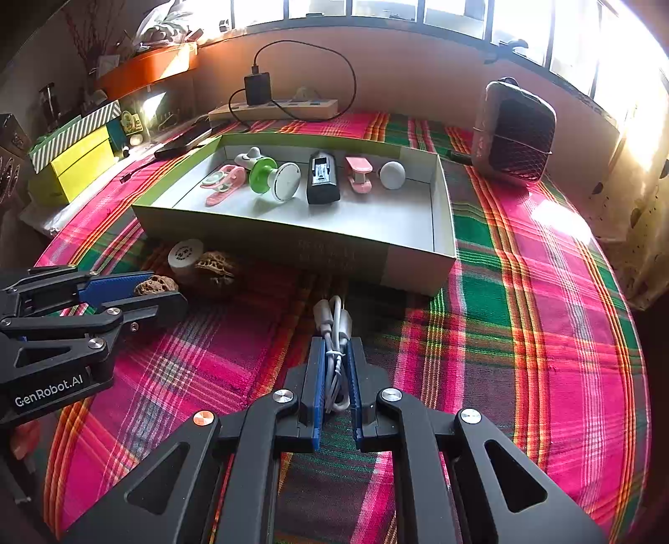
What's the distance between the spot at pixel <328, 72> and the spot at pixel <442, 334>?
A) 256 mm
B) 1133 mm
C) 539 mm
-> C) 539 mm
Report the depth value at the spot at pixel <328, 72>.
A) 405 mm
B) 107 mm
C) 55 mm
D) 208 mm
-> A) 405 mm
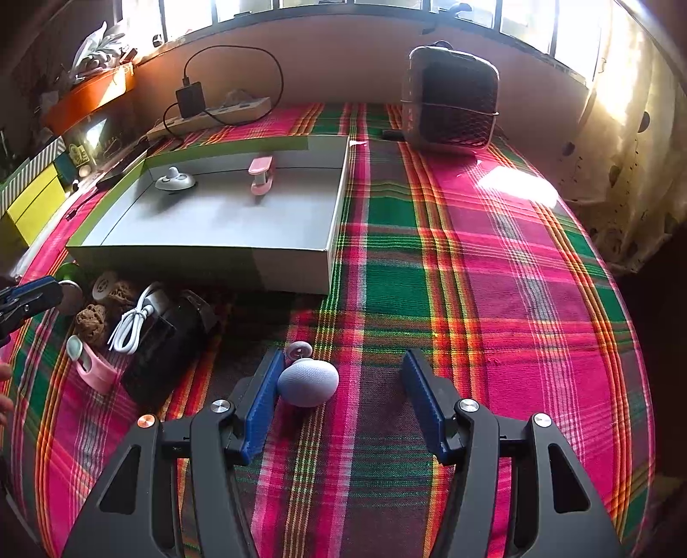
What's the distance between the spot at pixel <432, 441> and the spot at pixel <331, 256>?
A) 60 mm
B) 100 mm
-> B) 100 mm
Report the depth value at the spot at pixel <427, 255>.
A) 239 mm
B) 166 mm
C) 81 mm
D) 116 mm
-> B) 166 mm
